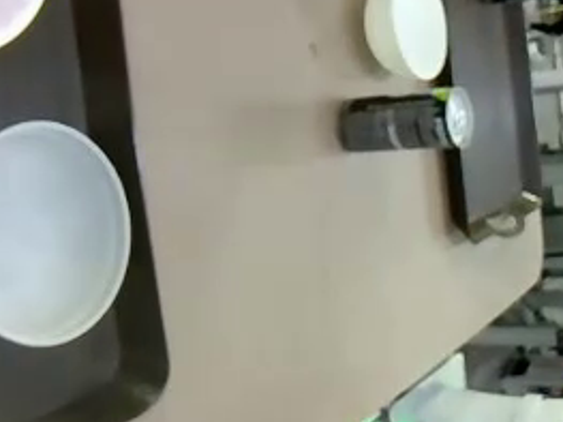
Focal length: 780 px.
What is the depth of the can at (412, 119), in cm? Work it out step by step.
Actual size ~ 11.8 cm
Opposite edges: (338, 121), (471, 118)
Apparent size = sqrt((471 - 338)**2 + (121 - 118)**2) = 133 px
Distance = focal length * actual size / apparent size = 780 * 11.8 / 133 = 69.2 cm
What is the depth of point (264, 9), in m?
0.625
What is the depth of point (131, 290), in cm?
47.4
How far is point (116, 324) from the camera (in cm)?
47.7
